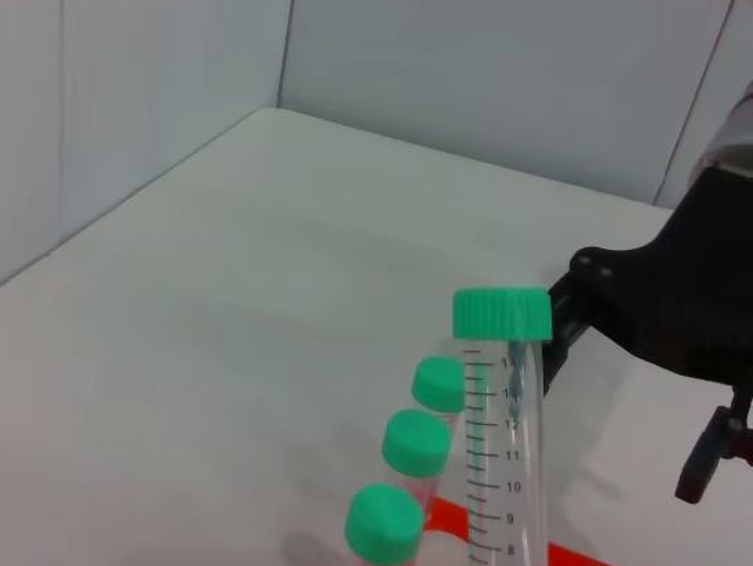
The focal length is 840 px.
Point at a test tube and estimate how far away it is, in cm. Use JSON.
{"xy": [386, 521], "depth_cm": 22.8}
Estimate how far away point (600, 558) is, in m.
0.390
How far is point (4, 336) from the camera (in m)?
0.458
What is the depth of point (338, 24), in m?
0.792
